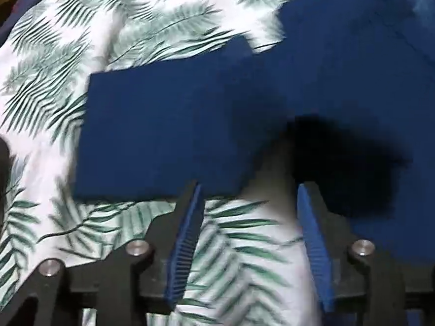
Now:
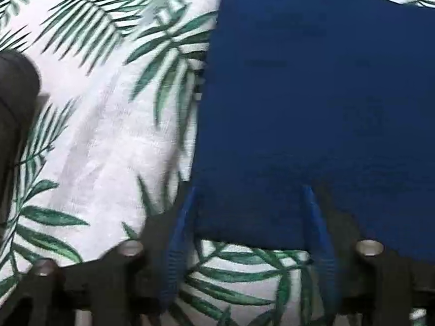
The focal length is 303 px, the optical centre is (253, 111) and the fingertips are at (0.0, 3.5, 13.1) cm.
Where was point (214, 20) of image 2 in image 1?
[86, 98]
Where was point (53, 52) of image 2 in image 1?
[13, 130]
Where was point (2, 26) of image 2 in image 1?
out of view
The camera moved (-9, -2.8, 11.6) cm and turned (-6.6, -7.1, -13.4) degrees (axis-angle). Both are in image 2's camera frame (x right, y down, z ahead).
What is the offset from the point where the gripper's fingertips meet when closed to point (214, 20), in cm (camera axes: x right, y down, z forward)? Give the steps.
Match in image 1: (86, 98)
Lens distortion: too large to triangulate
Estimated depth ≈ 14.2 cm
Right of the camera ≈ -1.9 cm
Down from the camera ≈ -4.4 cm
Offset = (right, down, depth) − fingertips = (-1.9, -4.4, 14.2) − (0.0, 3.5, 13.1) = (-1.9, -7.9, 1.1) cm
Would closing now pinch that exact spot? no
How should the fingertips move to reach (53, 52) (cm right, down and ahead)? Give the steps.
Match in image 1: (13, 130)
Lens distortion: too large to triangulate
Estimated depth ≈ 14.4 cm
Right of the camera ≈ -11.4 cm
Down from the camera ≈ -3.4 cm
Offset = (right, down, depth) − fingertips = (-11.4, -3.4, 14.4) − (0.0, 3.5, 13.1) = (-11.4, -6.9, 1.3) cm
Would closing now pinch that exact spot? no
